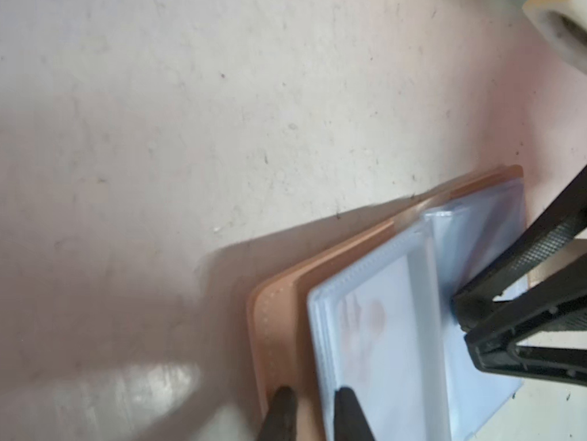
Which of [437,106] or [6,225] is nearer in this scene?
[6,225]

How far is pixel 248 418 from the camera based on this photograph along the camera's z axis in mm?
109

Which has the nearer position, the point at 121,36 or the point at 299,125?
the point at 121,36

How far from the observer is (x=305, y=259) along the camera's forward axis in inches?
4.44

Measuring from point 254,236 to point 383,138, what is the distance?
54mm

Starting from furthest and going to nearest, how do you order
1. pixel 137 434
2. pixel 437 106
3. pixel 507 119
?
pixel 507 119 → pixel 437 106 → pixel 137 434

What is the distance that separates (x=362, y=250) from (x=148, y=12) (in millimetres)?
83

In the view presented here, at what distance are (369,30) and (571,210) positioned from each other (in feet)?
0.330

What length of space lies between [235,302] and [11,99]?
0.062 meters

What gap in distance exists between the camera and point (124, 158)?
8.2 centimetres

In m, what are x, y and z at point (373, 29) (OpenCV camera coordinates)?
(0.025, -0.056, 0.116)

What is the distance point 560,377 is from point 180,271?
13.4 cm

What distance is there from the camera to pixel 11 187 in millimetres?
72

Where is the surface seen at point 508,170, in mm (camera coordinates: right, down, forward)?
(102, -22, 176)

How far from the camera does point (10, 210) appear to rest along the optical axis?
73mm

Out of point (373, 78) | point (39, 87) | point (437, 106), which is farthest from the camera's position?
point (437, 106)

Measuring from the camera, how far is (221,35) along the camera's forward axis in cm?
8.9

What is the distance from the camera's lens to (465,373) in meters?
0.170

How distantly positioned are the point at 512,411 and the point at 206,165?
213 millimetres

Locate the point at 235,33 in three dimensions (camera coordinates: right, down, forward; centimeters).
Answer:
(-1.4, -4.2, 9.1)

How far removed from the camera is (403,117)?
0.128 m

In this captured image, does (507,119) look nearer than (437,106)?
No

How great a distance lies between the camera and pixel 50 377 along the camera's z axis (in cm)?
8.1
